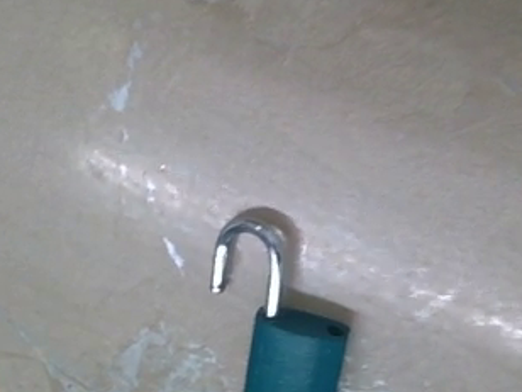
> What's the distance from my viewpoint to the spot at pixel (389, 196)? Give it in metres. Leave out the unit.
0.161
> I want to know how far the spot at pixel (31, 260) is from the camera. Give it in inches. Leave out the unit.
8.1
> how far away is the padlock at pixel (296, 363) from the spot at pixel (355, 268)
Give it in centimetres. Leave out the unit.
2.8
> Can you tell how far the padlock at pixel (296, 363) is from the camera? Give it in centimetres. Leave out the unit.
17.2
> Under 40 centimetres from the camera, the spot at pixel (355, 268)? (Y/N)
Y
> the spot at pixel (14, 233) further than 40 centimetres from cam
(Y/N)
N
